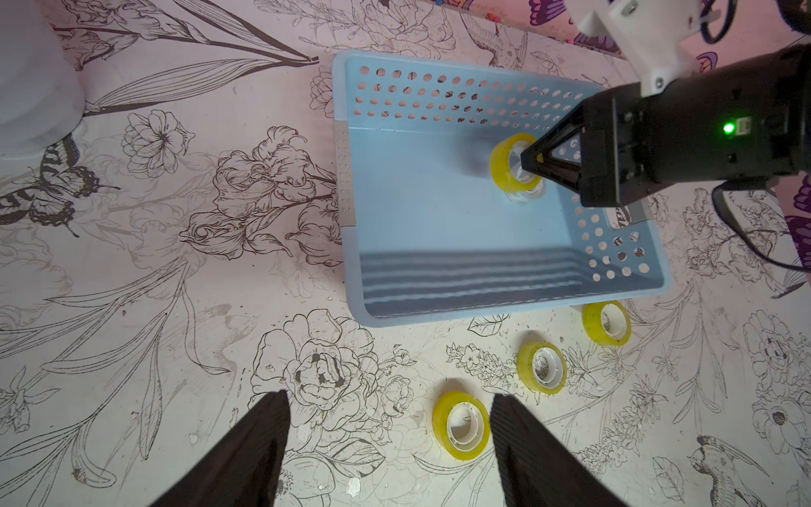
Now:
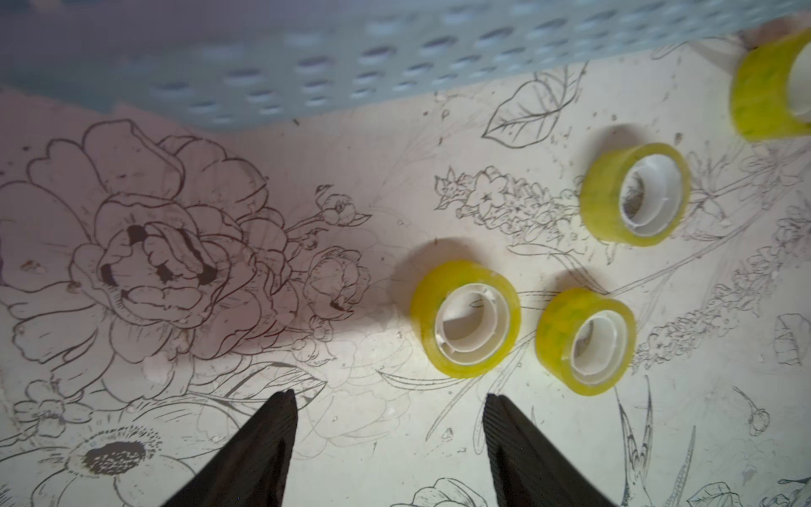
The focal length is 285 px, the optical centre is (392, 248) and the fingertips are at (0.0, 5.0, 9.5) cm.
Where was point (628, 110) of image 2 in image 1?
[534, 323]
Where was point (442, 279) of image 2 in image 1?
[449, 399]
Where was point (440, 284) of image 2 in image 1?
[449, 401]
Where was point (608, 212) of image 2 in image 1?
[528, 373]
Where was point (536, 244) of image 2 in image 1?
[496, 387]
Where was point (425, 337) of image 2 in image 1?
[441, 431]
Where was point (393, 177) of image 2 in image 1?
[427, 344]
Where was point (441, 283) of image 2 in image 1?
[449, 400]
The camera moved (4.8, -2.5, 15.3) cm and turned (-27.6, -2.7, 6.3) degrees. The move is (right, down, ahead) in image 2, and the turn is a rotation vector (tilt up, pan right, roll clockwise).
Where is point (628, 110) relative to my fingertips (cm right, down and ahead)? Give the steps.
Same point in image 1: (534, 323)
Lens distortion: small
Corrected for the turn = (534, 323) rotated by (27.6, 2.7, -6.3) degrees = (552, 166)
Parallax in x = 552 - 628 = -76 px
Pixels from centre = 552 - 392 = 160 px
Depth = (focal length * move right - pixels from centre * move ahead) / parallax = (285 * 4.8 - 160 * 15.3) / (-76) = (1368 - 2448) / (-76) = -1080 / (-76) = 14.2 cm
Right of the camera ≈ 11.8 cm
Down from the camera ≈ -6.5 cm
From the fingertips = (right, down, depth) - fingertips = (11.8, -6.5, 14.2) - (0.0, 5.0, 9.5) = (11.8, -11.5, 4.7) cm
Between the fingers? no
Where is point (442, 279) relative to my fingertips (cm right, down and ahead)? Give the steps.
Same point in image 1: (449, 399)
Lens distortion: small, but non-square pixels can throw off triangulation
Depth by eye ≈ 12.4 cm
Right of the camera = (x - centre x) * depth / focal length = (442 - 392) * 12.4 / 285 = 2.2 cm
Down from the camera = (y - centre y) * depth / focal length = (279 - 248) * 12.4 / 285 = 1.3 cm
From the fingertips = (right, down, depth) - fingertips = (2.2, 1.3, 12.4) - (0.0, 5.0, 9.5) = (2.2, -3.7, 2.9) cm
Between the fingers? no
